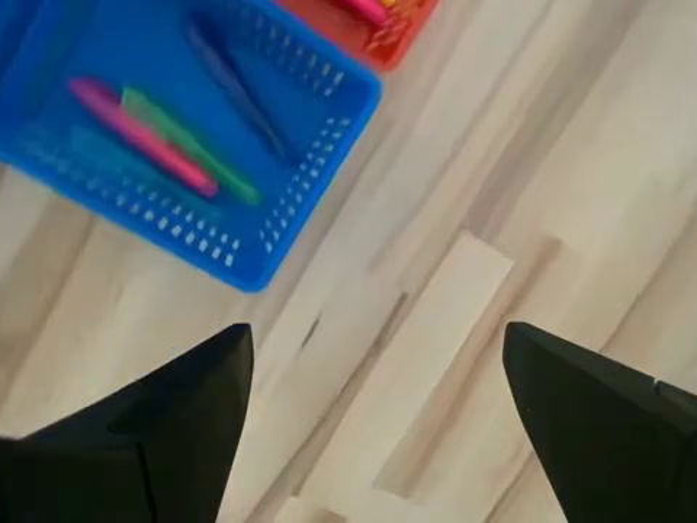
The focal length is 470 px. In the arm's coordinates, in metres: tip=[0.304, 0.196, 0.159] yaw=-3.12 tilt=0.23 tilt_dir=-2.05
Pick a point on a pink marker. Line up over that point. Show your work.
Pink marker: at (143, 131)
Spot straight below the gripper: (327, 255)
Error right in the image ≈ -0.095 m
Error up in the image ≈ 0.067 m
Image right, in the arm's axes = (cos(yaw), sin(yaw)) = (cos(-3.12), sin(-3.12)) = (-1.000, -0.022)
Image up, in the arm's axes = (-sin(yaw), cos(yaw)) = (0.022, -1.000)
Move = error right × image right + error up × image up = -0.095 × (-1.000, -0.022) + 0.067 × (0.022, -1.000) = (0.096, -0.065) m
New position = tip + move = (0.304, 0.196) + (0.096, -0.065) = (0.400, 0.131) m
Distance to move = √(0.096² + (-0.065)²) = 0.116 m
Lined up to begin with (within 0.02 m)? 0.116 ≥ 0.02, so no
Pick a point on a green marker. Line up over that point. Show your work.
Green marker: at (180, 137)
Spot straight below the gripper: (327, 255)
Error right in the image ≈ -0.077 m
Error up in the image ≈ 0.065 m
Image right, in the arm's axes = (cos(yaw), sin(yaw)) = (cos(-3.12), sin(-3.12)) = (-1.000, -0.022)
Image up, in the arm's axes = (-sin(yaw), cos(yaw)) = (0.022, -1.000)
Move = error right × image right + error up × image up = -0.077 × (-1.000, -0.022) + 0.065 × (0.022, -1.000) = (0.078, -0.063) m
New position = tip + move = (0.304, 0.196) + (0.078, -0.063) = (0.382, 0.133) m
Distance to move = √(0.078² + (-0.063)²) = 0.100 m
Lined up to begin with (within 0.02 m)? 0.100 ≥ 0.02, so no
